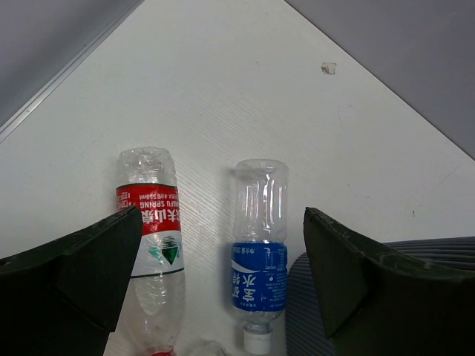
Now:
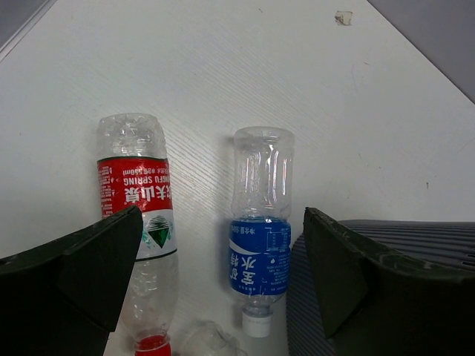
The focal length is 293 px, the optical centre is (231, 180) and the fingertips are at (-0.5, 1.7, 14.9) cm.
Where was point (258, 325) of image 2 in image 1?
[259, 342]
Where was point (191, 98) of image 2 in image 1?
[198, 135]
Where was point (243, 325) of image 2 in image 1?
[244, 344]
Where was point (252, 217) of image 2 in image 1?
[252, 241]
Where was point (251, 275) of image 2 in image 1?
[252, 292]
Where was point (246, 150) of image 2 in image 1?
[245, 180]
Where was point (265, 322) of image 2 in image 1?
[265, 339]
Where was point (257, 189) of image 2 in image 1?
[256, 214]
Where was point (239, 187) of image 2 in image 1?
[240, 213]
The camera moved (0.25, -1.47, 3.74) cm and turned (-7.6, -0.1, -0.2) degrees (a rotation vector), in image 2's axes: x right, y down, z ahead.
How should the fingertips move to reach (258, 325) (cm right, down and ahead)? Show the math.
In image 1: (259, 342)
Lens distortion: small
Corrected for the turn = (259, 342) rotated by (7.6, 0.1, 0.2) degrees = (257, 295)
Shift in y = 295 − 325 = -30 px
Pixels from centre = 295 − 180 = 115 px
Depth = (focal length × move down − pixels from centre × move ahead) / shift = (293 × (-1.47) − 115 × 3.74) / (-30) = (-430.71 − 430.1) / (-30) = -860.81 / (-30) = 28.7 cm
Right of the camera = (x − centre x) × depth / focal length = (258 − 231) × 28.7 / 293 = 2.6 cm
Down from the camera = (y − centre y) × depth / focal length = (325 − 180) × 28.7 / 293 = 14.2 cm
From the fingertips = (right, down, depth) − fingertips = (2.6, 14.2, 28.7) − (-0.5, 1.7, 14.9) = (3.1, 12.5, 13.8) cm
Between the fingers? no
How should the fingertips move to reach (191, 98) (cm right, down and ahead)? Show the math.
In image 1: (198, 135)
Lens distortion: small
Corrected for the turn = (198, 135) rotated by (7.6, 0.1, 0.2) degrees = (198, 94)
Shift in x = 198 − 191 = 7 px, too small to triangulate
Depth by eye ≈ 32.6 cm
Right of the camera = (x − centre x) × depth / focal length = (191 − 231) × 32.6 / 293 = -4.5 cm
Down from the camera = (y − centre y) × depth / focal length = (98 − 180) × 32.6 / 293 = -9.1 cm
From the fingertips = (right, down, depth) − fingertips = (-4.5, -9.1, 32.6) − (-0.5, 1.7, 14.9) = (-4.0, -10.8, 17.7) cm
Between the fingers? no
